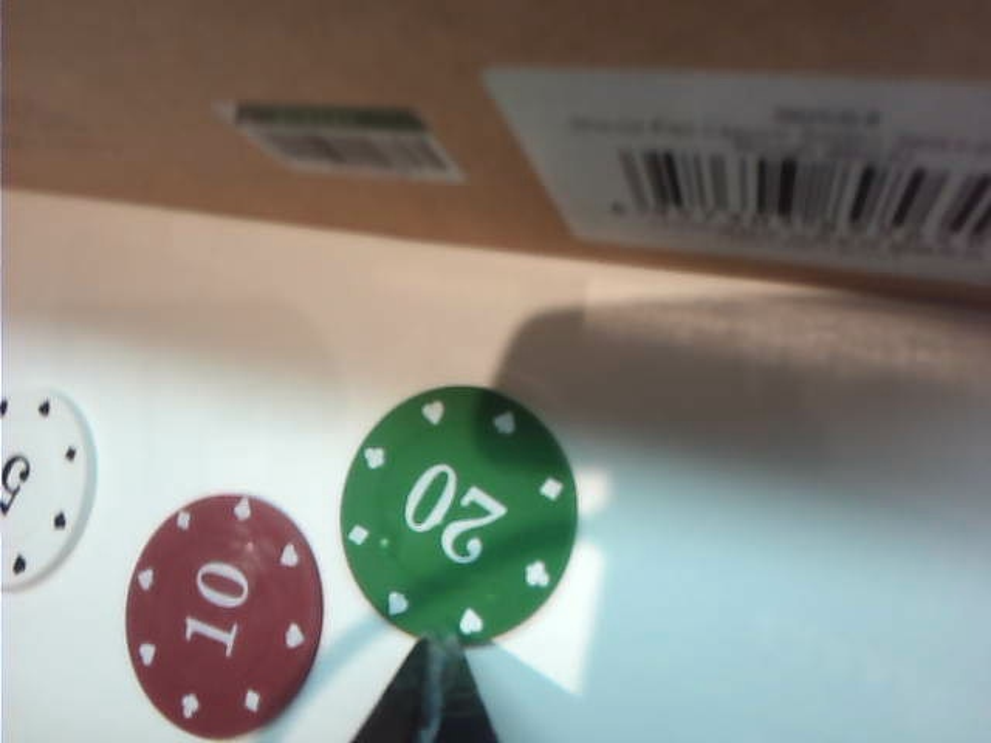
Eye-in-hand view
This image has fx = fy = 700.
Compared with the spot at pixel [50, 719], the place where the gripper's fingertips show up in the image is higher.
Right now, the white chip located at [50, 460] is 0.090 m from the gripper tips.
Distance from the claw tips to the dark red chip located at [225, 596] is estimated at 0.044 m.
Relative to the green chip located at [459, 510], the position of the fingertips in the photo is lower.
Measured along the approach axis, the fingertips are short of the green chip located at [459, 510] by 0.019 m.
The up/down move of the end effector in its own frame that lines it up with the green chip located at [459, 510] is 0.006 m up.
